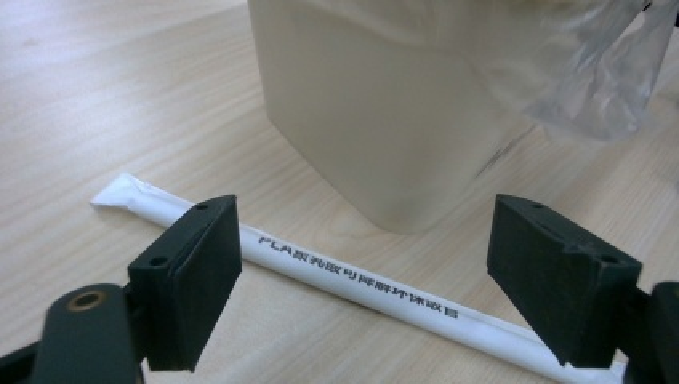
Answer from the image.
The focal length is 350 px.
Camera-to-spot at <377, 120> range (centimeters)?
13.9 cm.

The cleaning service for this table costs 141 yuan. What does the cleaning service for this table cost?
141 yuan.

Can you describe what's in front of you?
A straw in a white paper wrapper with dark printed lettering lies on a light wood-grain surface between my black gripper fingers, in front of a pale container with clear plastic around its top.

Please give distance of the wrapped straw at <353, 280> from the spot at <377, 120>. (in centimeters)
7.6 cm.

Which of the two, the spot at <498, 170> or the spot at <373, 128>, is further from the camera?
The spot at <498, 170>.

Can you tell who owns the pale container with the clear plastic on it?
No, I can't tell who owns it from the picture.

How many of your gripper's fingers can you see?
I can see two gripper fingers.

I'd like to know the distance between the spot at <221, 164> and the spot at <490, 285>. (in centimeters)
16.6 cm.

